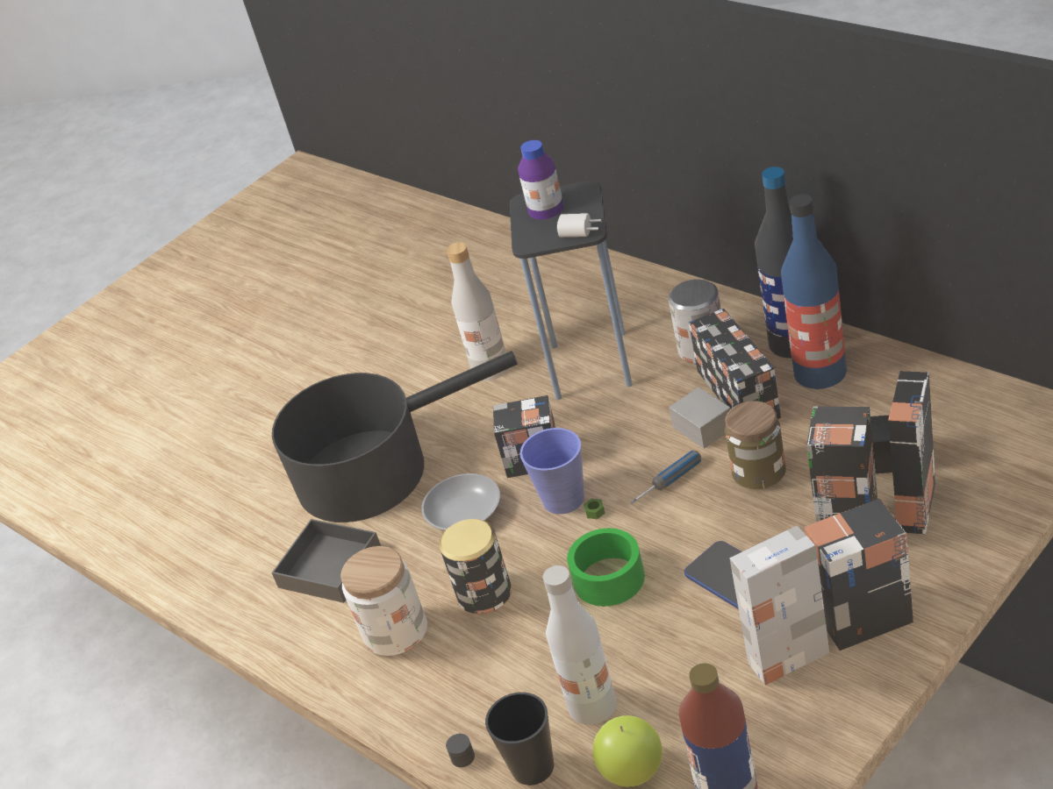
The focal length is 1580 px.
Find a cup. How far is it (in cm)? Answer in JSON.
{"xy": [519, 726], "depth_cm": 186.4}
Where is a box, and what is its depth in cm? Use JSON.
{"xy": [863, 573], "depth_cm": 183.9}
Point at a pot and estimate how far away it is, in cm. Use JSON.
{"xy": [352, 430], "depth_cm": 240.5}
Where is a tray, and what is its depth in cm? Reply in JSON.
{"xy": [321, 558], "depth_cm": 221.4}
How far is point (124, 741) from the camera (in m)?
2.957
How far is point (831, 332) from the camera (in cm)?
221.7
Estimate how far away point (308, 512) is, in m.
2.297
